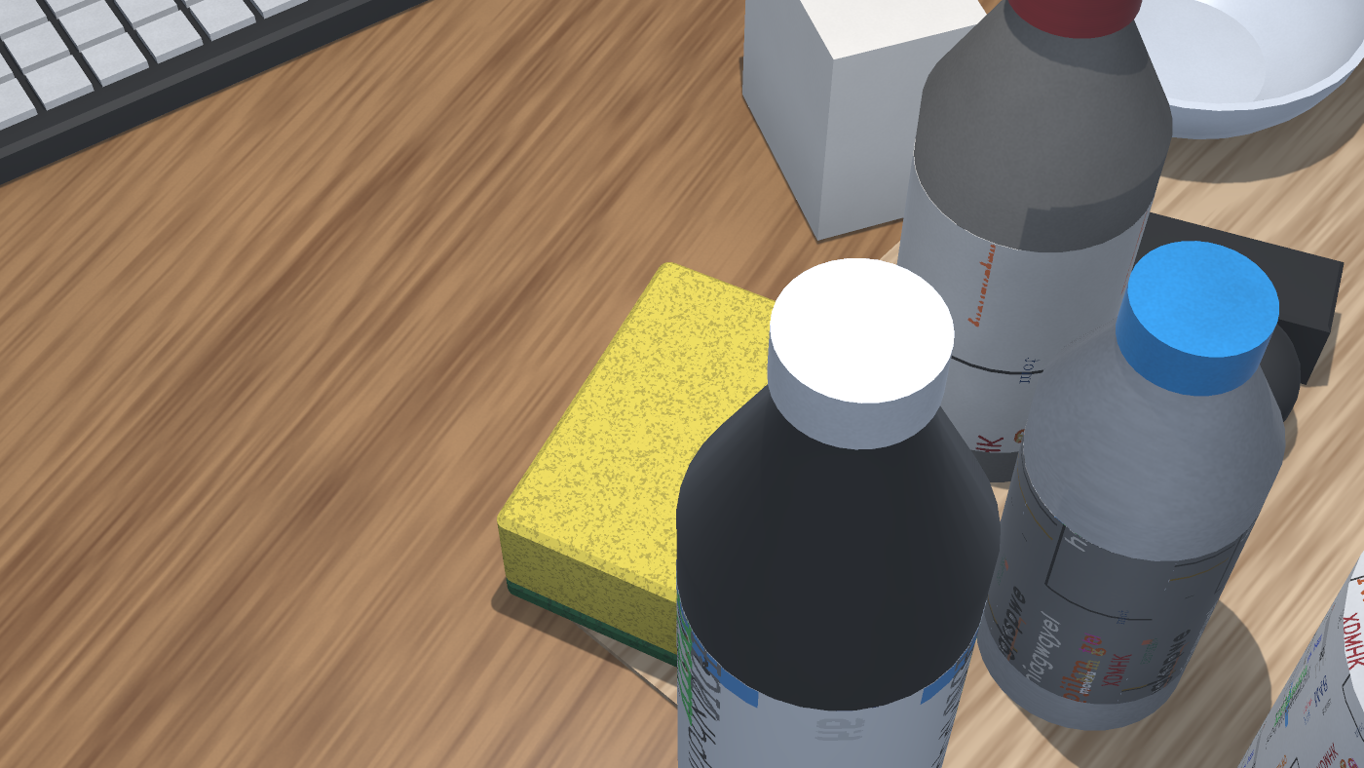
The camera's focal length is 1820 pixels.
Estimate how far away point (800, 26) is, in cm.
51.8
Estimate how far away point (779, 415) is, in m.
0.310
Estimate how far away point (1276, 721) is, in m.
0.378
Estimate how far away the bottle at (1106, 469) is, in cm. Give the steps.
True span ≈ 5.3 cm
Endpoints: (1024, 432), (1248, 535)
Apparent span = sqrt((1248 - 1024)^2 + (535 - 432)^2) = 247 px
Depth = focal length * true span / apparent span = 1820 * 5.3 / 247 = 39.1 cm
